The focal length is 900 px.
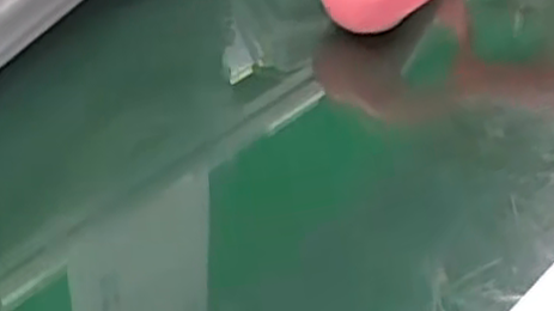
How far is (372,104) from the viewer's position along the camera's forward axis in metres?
0.425

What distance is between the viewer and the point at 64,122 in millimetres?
445

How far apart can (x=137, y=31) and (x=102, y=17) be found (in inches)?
1.17

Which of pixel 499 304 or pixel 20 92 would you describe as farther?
pixel 499 304

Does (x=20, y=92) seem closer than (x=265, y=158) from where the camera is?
Yes

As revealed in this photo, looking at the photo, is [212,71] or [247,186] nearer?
[212,71]

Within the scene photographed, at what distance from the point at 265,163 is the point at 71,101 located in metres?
0.786

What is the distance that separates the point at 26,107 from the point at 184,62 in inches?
4.57

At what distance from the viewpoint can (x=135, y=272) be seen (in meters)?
1.046

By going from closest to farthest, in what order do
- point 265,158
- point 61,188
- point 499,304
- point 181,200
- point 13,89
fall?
1. point 13,89
2. point 61,188
3. point 181,200
4. point 265,158
5. point 499,304

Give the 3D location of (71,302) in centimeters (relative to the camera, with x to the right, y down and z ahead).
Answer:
(-21.9, 15.6, 96.0)

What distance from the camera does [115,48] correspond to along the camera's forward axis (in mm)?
463

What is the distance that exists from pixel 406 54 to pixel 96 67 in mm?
155

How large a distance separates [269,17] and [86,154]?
164 mm

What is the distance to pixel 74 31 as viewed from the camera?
43.1 centimetres

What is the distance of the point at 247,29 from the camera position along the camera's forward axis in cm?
55.2

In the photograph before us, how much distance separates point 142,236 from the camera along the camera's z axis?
1022 mm

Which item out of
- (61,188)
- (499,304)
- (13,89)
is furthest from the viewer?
(499,304)

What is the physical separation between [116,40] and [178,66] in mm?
57

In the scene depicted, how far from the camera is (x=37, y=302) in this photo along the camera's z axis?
91.9cm

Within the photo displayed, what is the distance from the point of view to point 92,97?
0.460m

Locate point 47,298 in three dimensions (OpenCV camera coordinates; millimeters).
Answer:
(-236, 147, 923)

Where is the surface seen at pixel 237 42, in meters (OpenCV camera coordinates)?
(-0.024, -0.069, 0.552)
